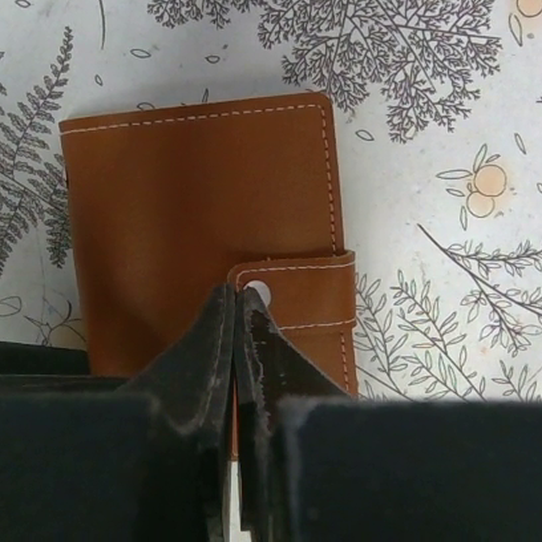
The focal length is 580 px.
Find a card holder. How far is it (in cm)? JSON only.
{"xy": [203, 182], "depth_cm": 15.9}
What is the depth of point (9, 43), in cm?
16.9
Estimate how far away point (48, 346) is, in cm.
18.3
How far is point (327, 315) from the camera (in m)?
0.163
